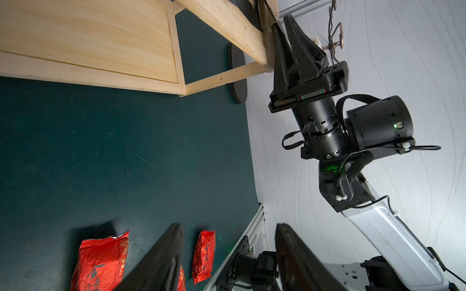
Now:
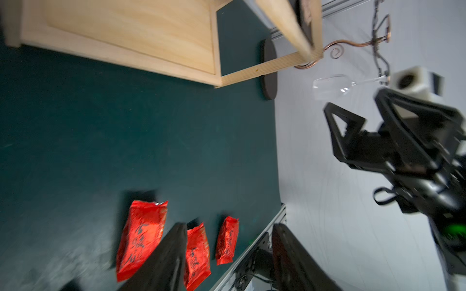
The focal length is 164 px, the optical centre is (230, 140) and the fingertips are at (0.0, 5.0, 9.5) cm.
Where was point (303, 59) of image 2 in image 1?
[264, 68]
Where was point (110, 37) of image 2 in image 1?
[34, 50]
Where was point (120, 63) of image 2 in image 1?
[52, 79]
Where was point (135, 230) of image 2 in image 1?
[87, 275]
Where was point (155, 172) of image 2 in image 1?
[112, 200]
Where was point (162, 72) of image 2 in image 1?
[111, 86]
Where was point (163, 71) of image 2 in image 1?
[112, 85]
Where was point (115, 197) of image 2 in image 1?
[59, 240]
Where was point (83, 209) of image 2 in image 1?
[11, 265]
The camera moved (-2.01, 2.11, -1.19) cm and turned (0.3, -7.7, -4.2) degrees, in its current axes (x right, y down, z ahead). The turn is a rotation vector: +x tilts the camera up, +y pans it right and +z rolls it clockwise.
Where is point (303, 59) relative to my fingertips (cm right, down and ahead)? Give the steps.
Same point in image 1: (264, 68)
Lens distortion: small, but non-square pixels can throw off triangulation
Depth ≈ 26.4 cm
Right of the camera ≈ 11.8 cm
Down from the camera ≈ -12.3 cm
From the fingertips = (right, down, depth) − fingertips = (11.8, -12.3, 26.4) − (0.0, 5.0, 9.5) = (11.8, -17.3, 16.9) cm
Between the fingers? no
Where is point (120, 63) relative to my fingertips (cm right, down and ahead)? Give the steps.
Same point in image 1: (52, 79)
Lens distortion: small
With the camera's turn undone = (52, 79) rotated by (-0.3, 7.7, 4.2) degrees = (98, 77)
Disparity in x = 98 − 120 = -22 px
Pixels from centre = 98 − 230 = -132 px
Depth = (focal length × move right − pixels from centre × move ahead) / disparity = (164 × (-2.01) − (-132) × (-1.19)) / (-22) = (-329.64 − 157.08) / (-22) = -486.72 / (-22) = 22.1 cm
Right of the camera ≈ -14.9 cm
Down from the camera ≈ -9.8 cm
From the fingertips = (right, down, depth) − fingertips = (-14.9, -9.8, 22.1) − (0.0, 5.0, 9.5) = (-14.9, -14.8, 12.6) cm
Between the fingers? no
